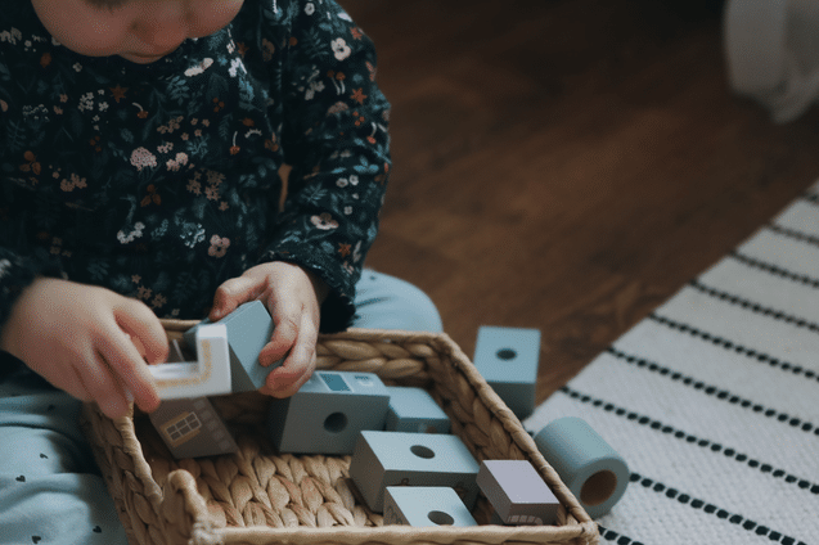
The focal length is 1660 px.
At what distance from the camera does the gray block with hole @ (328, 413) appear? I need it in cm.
88.9 cm.
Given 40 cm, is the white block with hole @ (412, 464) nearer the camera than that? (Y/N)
N.
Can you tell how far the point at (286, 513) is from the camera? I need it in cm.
85.3 cm.
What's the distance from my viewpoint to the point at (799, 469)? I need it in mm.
992 mm.
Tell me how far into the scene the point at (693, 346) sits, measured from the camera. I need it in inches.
43.8 in.
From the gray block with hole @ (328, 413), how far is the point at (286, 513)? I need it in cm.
6.7 cm.
